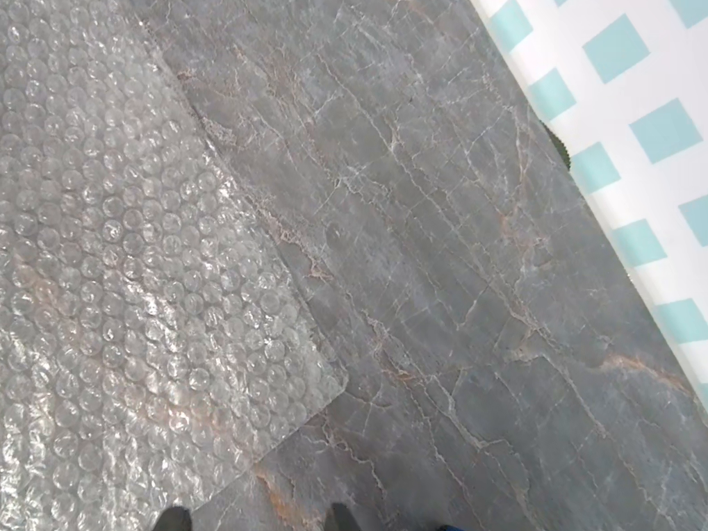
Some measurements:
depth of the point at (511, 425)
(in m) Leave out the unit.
0.282
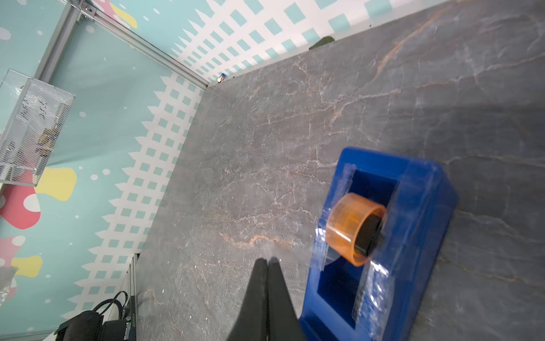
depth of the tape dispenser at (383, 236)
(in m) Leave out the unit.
0.115
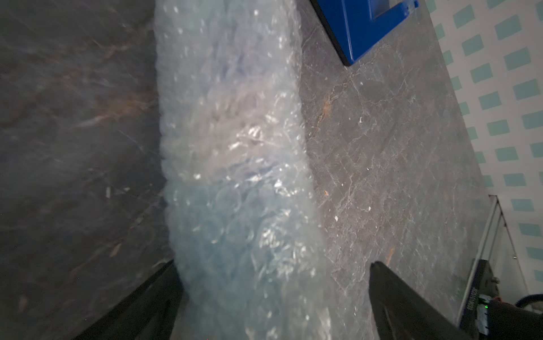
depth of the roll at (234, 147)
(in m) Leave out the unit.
0.071
